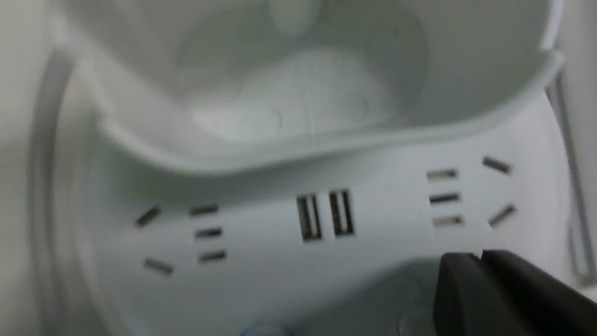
Give an estimate of the distance between pixel (60,163) and pixel (215,299). [inches] A rough figure will do. Going straight from pixel (60,163) to pixel (215,299) covers 3 inches.
Taking depth into account, what's the distance between pixel (440,145) and pixel (180,183)? [inches] A rough figure will do. The estimated distance from pixel (180,183) to pixel (440,145) is 3 inches.
Quick one: depth of pixel (451,215)? [inches] A rough figure will do. The distance between the lens and pixel (451,215) is 5 inches.
Would pixel (260,176) be more than 3 inches from the camera in this shot? Yep.
If I drew a straight line from pixel (260,176) to pixel (579,77), how long would it be? [inches] A rough figure will do. The estimated distance from pixel (579,77) to pixel (260,176) is 4 inches.
